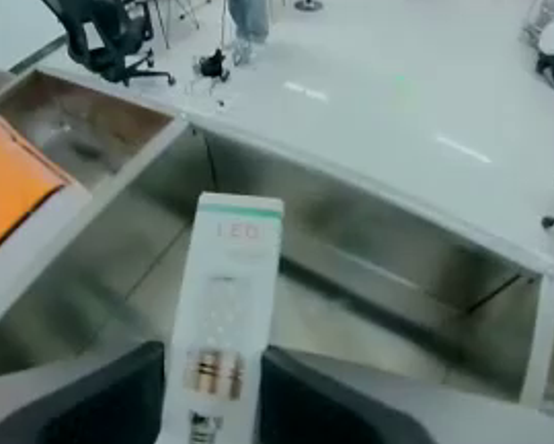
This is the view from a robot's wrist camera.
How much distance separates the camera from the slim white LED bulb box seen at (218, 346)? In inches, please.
about 4.2 inches

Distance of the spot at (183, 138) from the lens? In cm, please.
about 17.4 centimeters

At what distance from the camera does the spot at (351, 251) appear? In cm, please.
about 20.0 centimeters

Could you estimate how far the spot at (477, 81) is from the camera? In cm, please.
about 206.7 centimeters

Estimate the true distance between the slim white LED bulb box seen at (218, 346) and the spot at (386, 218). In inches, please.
about 4.0 inches

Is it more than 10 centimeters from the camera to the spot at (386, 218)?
yes

